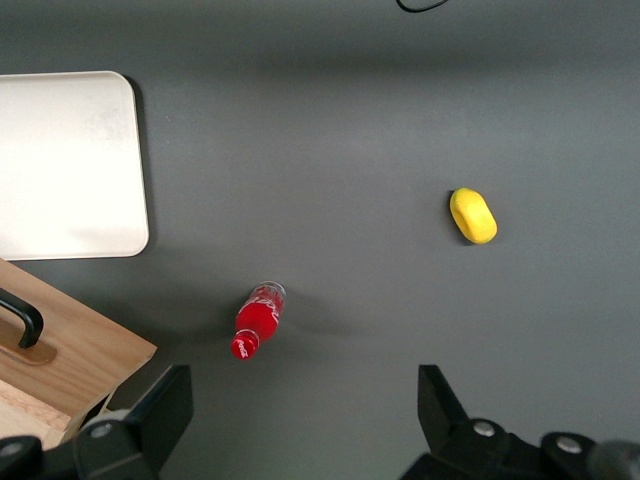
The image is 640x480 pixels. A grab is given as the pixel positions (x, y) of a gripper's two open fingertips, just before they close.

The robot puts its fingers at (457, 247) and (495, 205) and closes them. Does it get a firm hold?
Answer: Yes

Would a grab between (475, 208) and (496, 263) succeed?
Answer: No

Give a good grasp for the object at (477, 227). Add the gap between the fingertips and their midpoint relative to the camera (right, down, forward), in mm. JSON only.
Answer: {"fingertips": [[448, 226], [490, 204]], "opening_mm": 68, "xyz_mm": [212, -37, 564]}

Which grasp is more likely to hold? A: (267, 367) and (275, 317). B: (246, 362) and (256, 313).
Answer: B

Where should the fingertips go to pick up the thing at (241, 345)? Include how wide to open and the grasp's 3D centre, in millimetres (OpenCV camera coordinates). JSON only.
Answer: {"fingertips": [[229, 328], [268, 346]], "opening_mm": 49, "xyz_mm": [-88, 112, 444]}

